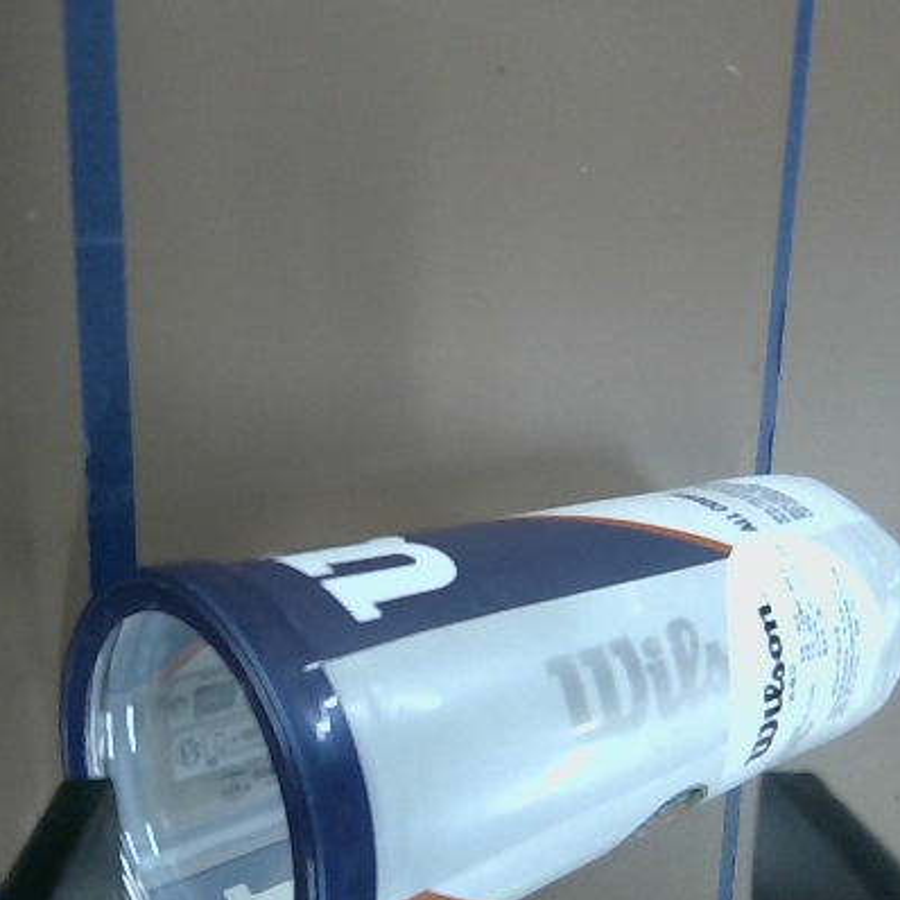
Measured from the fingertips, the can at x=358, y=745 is 1.7 cm away.
